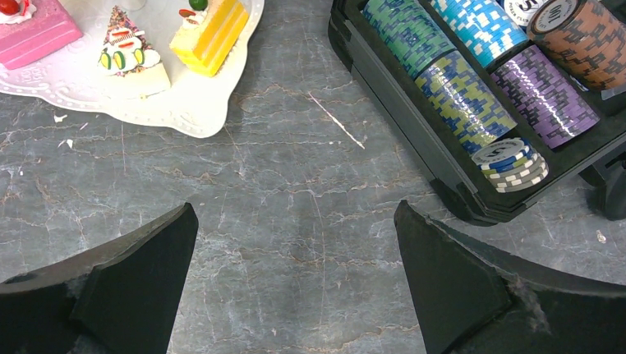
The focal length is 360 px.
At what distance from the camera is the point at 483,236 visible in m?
0.284

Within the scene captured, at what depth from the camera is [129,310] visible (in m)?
0.090

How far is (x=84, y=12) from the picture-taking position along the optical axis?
0.308 m

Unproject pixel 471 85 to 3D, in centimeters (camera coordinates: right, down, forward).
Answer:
(10.6, -6.2, 24.1)

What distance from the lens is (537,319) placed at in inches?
2.51

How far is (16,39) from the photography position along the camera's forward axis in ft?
0.877

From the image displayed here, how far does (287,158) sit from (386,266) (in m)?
0.114

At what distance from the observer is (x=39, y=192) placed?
0.879 feet

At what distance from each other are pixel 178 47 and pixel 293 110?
0.103m

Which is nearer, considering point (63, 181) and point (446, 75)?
point (446, 75)

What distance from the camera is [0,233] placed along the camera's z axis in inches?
10.15

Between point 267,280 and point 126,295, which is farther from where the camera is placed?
point 267,280

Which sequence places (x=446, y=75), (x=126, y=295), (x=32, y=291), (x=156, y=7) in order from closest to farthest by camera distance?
1. (x=32, y=291)
2. (x=126, y=295)
3. (x=446, y=75)
4. (x=156, y=7)

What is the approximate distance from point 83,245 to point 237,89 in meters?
0.172

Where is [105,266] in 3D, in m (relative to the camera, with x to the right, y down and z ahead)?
(-0.048, 0.021, 0.081)

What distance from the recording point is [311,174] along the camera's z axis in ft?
0.942

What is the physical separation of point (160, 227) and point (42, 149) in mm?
241

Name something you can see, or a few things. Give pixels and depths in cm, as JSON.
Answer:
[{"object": "bottom tier", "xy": [191, 105], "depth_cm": 28.3}]
